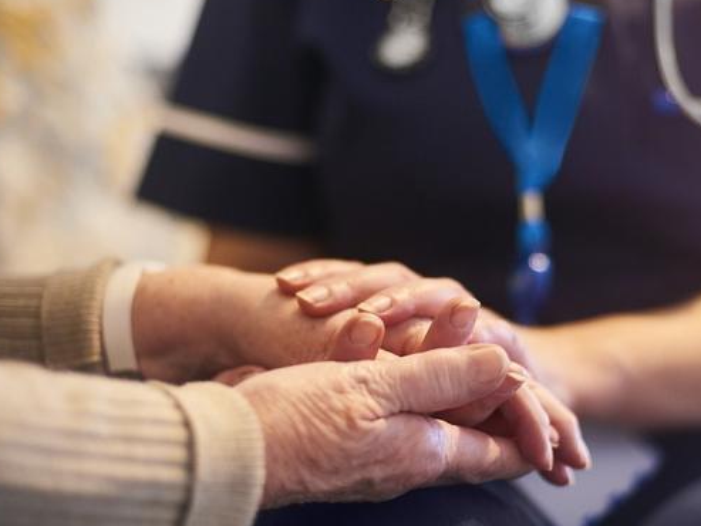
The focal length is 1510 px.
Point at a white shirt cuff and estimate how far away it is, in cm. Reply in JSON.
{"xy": [122, 316], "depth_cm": 88.3}
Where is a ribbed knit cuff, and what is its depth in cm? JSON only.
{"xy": [218, 476], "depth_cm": 70.0}
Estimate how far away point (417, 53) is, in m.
1.04
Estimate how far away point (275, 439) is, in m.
0.73
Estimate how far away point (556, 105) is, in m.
1.02
